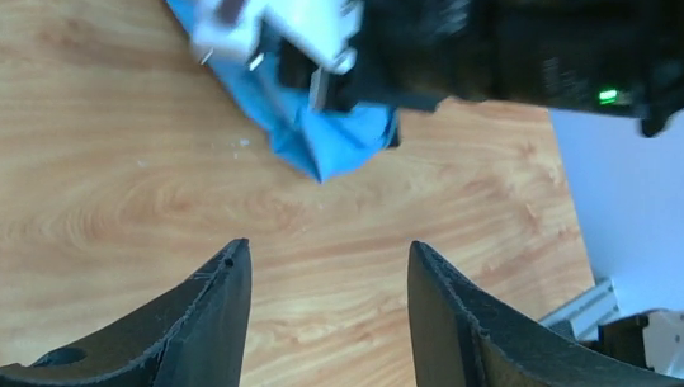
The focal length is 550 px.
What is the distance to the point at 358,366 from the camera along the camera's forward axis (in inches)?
15.89

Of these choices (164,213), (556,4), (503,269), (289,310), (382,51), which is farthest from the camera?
(503,269)

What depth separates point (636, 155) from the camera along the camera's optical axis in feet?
2.58

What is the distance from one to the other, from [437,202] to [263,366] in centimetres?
25.6

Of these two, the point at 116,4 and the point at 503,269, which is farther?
the point at 503,269

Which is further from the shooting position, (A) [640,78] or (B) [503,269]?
(B) [503,269]

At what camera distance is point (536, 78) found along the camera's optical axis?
0.644 feet

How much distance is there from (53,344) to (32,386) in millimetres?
252

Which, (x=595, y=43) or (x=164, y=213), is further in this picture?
(x=164, y=213)

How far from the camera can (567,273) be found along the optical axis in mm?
726

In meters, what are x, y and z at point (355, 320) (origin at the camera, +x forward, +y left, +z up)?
(0.413, -0.010, -0.095)

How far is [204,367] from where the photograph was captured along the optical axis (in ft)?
0.30

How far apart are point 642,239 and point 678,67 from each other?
0.71 m

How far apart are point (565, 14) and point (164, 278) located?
0.790 feet

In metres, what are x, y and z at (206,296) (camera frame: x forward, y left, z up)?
(0.100, 0.025, -0.019)

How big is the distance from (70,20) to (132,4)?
44 millimetres

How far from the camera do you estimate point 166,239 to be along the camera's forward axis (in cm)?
31.4

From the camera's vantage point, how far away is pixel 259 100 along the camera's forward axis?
0.36m

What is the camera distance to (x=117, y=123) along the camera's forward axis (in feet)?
1.01

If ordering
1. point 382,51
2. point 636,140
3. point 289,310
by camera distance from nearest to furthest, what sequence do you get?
point 382,51
point 289,310
point 636,140

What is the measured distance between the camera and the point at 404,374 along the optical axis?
44.0cm

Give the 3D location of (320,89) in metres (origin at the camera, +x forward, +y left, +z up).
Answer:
(0.229, 0.009, 0.044)

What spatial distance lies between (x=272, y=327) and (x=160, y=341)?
28.5 centimetres
